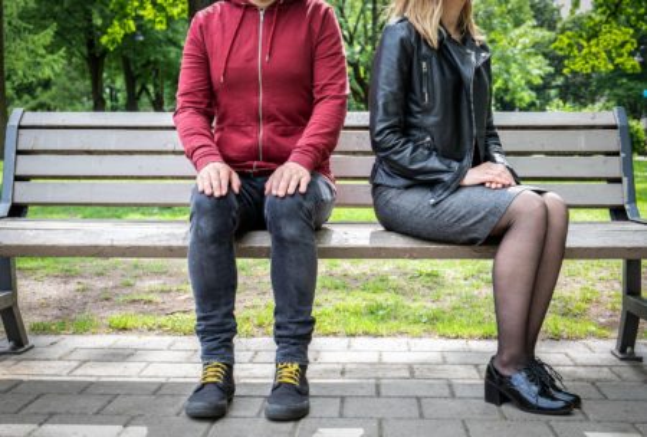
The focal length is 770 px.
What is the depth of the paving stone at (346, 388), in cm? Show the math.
Edges: (310, 387), (375, 387)
Real size ≈ 28.2 cm
Size in pixels = 375 - 310 = 65 px
Depth = focal length · real size / size in pixels = 770 · 28.2 / 65 = 334.1 cm
